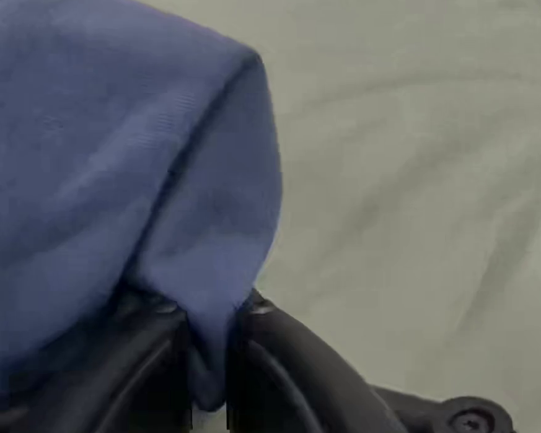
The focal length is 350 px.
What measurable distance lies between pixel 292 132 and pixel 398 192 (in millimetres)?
54

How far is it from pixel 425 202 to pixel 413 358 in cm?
6.7

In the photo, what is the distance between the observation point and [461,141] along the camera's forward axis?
0.568ft

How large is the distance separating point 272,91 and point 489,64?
0.612ft

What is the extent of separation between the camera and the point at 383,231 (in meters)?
0.140

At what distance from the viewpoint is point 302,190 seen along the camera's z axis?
0.141 meters

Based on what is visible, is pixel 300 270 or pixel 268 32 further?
pixel 268 32

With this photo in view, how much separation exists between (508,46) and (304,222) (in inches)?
10.69

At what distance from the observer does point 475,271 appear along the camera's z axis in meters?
0.138

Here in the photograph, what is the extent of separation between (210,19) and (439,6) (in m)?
0.214

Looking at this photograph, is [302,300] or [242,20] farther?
[242,20]

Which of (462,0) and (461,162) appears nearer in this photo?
(461,162)

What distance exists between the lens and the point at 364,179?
0.490 ft

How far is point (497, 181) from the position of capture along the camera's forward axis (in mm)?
165

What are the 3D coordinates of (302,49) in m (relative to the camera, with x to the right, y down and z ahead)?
(0.021, -0.094, 0.185)

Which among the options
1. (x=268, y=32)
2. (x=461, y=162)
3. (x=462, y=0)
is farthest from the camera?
(x=462, y=0)

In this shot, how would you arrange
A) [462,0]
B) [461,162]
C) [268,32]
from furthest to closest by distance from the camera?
[462,0], [268,32], [461,162]

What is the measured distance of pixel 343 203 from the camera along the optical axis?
142mm

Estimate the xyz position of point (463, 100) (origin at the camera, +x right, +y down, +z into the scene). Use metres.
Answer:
(0.121, -0.063, 0.191)

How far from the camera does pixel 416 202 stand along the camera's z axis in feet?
0.488

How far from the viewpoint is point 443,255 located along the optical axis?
140mm

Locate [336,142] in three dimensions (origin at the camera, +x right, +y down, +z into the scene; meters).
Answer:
(0.031, -0.032, 0.156)

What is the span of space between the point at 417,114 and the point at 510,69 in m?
0.139
